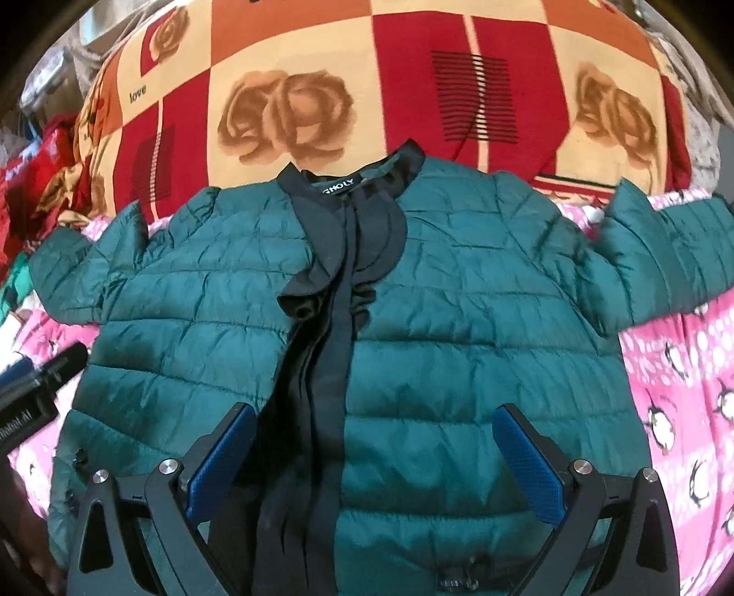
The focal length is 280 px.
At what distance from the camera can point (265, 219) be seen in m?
0.255

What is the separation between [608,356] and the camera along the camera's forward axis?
14.9 centimetres

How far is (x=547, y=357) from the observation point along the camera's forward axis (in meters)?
0.154

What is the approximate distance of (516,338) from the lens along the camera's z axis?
0.545ft

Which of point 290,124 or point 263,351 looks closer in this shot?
point 263,351

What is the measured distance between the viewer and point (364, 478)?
0.117 metres

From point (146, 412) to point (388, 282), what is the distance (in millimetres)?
189

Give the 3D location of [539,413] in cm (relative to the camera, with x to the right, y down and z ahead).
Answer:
(9.3, 4.9, 13.0)

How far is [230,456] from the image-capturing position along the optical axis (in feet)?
0.273

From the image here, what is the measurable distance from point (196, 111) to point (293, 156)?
0.214 metres

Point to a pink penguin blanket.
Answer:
(678,385)

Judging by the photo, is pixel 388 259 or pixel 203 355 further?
pixel 388 259

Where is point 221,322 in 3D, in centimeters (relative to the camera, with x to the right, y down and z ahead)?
(-10.2, -0.1, 17.8)

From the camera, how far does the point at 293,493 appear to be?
11.3 centimetres

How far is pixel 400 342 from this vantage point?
0.539ft

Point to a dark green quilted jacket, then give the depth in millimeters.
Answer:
(458,330), 169 millimeters

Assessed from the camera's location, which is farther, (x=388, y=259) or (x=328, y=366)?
(x=388, y=259)

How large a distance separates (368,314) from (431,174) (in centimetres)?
19.6

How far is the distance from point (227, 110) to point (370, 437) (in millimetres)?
449
